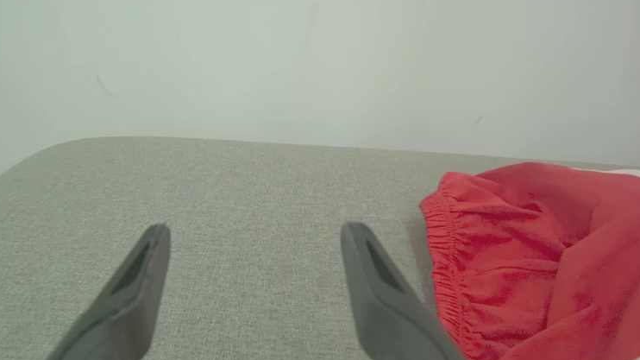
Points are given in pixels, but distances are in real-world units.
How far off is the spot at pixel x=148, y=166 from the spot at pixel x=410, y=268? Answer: Approximately 28.0 cm.
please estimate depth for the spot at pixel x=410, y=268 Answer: Roughly 30.0 cm.
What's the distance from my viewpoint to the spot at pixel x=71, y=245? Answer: Its depth is about 28.9 cm.
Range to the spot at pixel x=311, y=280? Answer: The depth is 28.1 cm.
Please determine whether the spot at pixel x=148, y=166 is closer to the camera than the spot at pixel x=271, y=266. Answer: no
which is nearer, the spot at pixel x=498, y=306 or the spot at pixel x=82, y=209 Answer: the spot at pixel x=498, y=306
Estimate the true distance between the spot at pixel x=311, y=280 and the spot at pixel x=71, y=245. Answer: Roughly 18.3 cm.
